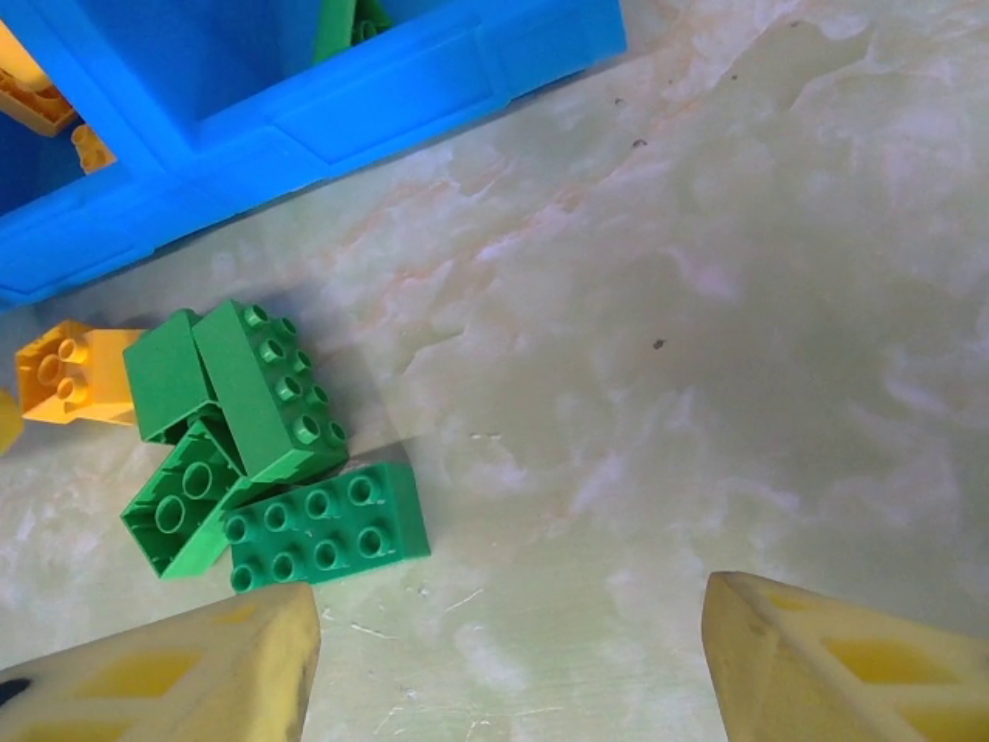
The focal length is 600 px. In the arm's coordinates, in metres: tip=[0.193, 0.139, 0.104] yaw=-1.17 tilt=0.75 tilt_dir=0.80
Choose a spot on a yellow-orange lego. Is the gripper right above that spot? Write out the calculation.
Yellow-orange lego: pixel (70, 371)
Going straight down, the gripper lands at: (620, 564)
Gap right in the picture ~ -0.203 m
Gap up in the picture ~ 0.074 m
Picture right, in the arm's axes = (cos(yaw), sin(yaw)) = (cos(-1.17), sin(-1.17)) = (0.390, -0.921)
Picture up, in the arm's axes = (-sin(yaw), cos(yaw)) = (0.921, 0.390)
Move = gap right * picture right + gap up * picture up = -0.203 * (0.390, -0.921) + 0.074 * (0.921, 0.390) = (-0.011, 0.216) m
New position = tip + move = (0.193, 0.139) + (-0.011, 0.216) = (0.182, 0.355) m
Length of the move = sqrt((-0.011)**2 + 0.216**2) = 0.216 m
Lined up (within 0.02 m)? 0.216 >= 0.02, so no
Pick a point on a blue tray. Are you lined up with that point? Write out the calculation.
Blue tray: pixel (218, 119)
Going straight down, the gripper lands at: (620, 564)
Gap right in the picture ~ -0.110 m
Gap up in the picture ~ 0.143 m
Picture right, in the arm's axes = (cos(yaw), sin(yaw)) = (cos(-1.17), sin(-1.17)) = (0.390, -0.921)
Picture up, in the arm's axes = (-sin(yaw), cos(yaw)) = (0.921, 0.390)
Move = gap right * picture right + gap up * picture up = -0.110 * (0.390, -0.921) + 0.143 * (0.921, 0.390) = (0.089, 0.157) m
New position = tip + move = (0.193, 0.139) + (0.089, 0.157) = (0.282, 0.296) m
Length of the move = sqrt(0.089**2 + 0.157**2) = 0.180 m
Lined up (within 0.02 m)? 0.180 >= 0.02, so no
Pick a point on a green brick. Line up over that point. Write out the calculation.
Green brick: pixel (348, 524)
Going straight down, the gripper lands at: (620, 564)
Gap right in the picture ~ -0.081 m
Gap up in the picture ~ 0.014 m
Picture right, in the arm's axes = (cos(yaw), sin(yaw)) = (cos(-1.17), sin(-1.17)) = (0.390, -0.921)
Picture up, in the arm's axes = (-sin(yaw), cos(yaw)) = (0.921, 0.390)
Move = gap right * picture right + gap up * picture up = -0.081 * (0.390, -0.921) + 0.014 * (0.921, 0.390) = (-0.019, 0.080) m
New position = tip + move = (0.193, 0.139) + (-0.019, 0.080) = (0.174, 0.219) m
Length of the move = sqrt((-0.019)**2 + 0.080**2) = 0.082 m
Already lined up (within 0.02 m)? 0.082 >= 0.02, so no
